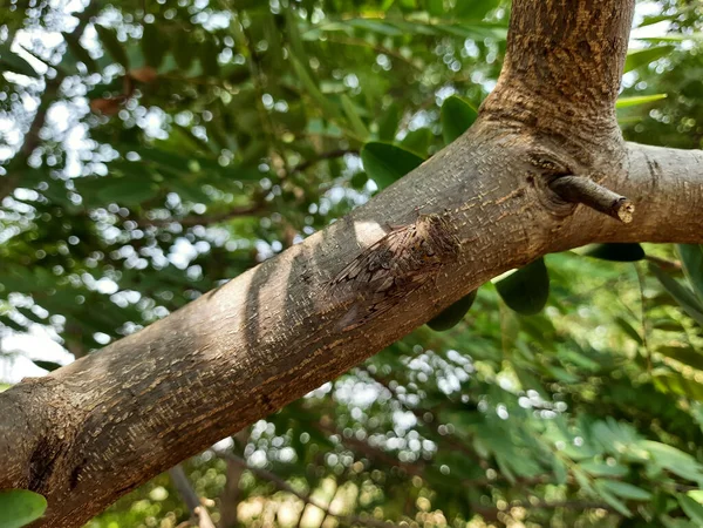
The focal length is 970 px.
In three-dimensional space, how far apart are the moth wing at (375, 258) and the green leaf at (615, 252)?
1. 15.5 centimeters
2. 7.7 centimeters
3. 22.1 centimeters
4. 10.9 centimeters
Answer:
4.
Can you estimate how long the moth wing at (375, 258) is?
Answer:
2.6 centimeters
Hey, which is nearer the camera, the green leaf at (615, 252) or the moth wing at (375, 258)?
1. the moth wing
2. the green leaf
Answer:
1.
